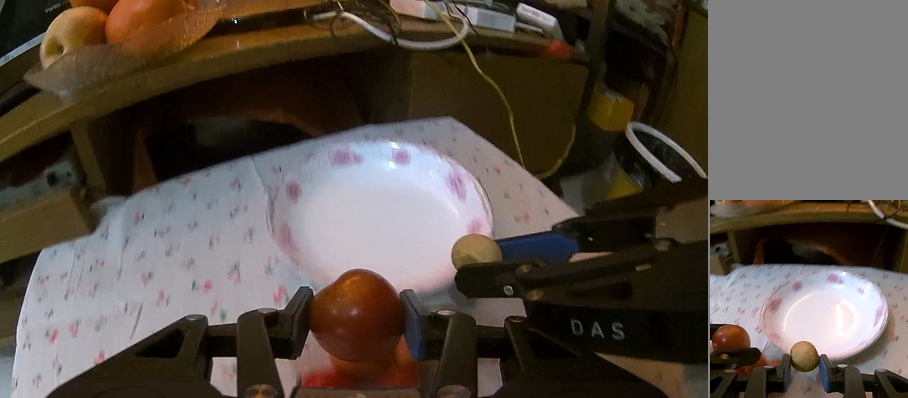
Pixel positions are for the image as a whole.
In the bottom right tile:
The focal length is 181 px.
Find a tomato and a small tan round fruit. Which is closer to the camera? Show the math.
Tomato: at (731, 337), depth ≈ 16.4 cm
Small tan round fruit: at (804, 356), depth ≈ 13.5 cm
Depths: 13.5 < 16.4
Answer: small tan round fruit
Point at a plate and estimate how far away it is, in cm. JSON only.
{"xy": [865, 289], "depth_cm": 27.9}
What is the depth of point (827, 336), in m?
0.249
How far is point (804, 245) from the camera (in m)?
0.456
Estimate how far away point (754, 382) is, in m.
0.077
